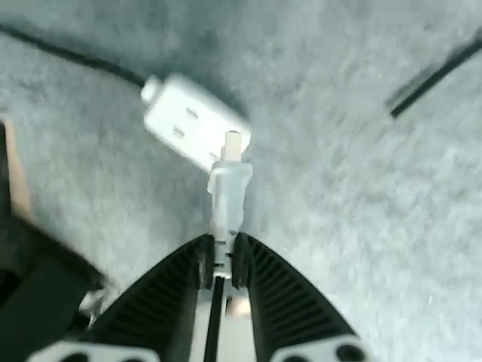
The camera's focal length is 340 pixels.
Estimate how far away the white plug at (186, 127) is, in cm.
17.5
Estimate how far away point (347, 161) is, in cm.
19.3
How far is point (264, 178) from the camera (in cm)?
19.8
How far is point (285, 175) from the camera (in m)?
0.197
